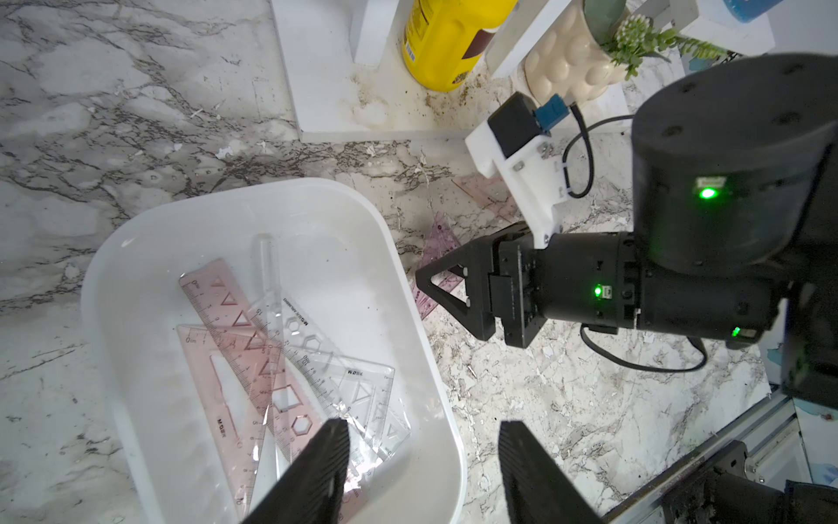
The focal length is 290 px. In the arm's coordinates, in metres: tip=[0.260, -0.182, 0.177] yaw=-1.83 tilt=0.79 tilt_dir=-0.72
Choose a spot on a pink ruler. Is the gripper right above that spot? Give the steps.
Pink ruler: at (440, 243)
Where the gripper would land: (341, 376)
Error right in the picture ≈ 0.092 m
Error up in the picture ≈ 0.117 m
Picture right, in the arm's axes = (cos(yaw), sin(yaw)) = (cos(-1.83), sin(-1.83)) = (-0.256, -0.967)
Picture up, in the arm's axes = (-sin(yaw), cos(yaw)) = (0.967, -0.256)
Move = error right × picture right + error up × picture up = 0.092 × (-0.256, -0.967) + 0.117 × (0.967, -0.256) = (0.090, -0.119) m
Goal = tip + move = (0.260, -0.182) + (0.090, -0.119) = (0.350, -0.301) m
Length of the move = √(0.090² + (-0.119)²) = 0.149 m
Lined up (within 0.02 m)? 0.149 ≥ 0.02, so no
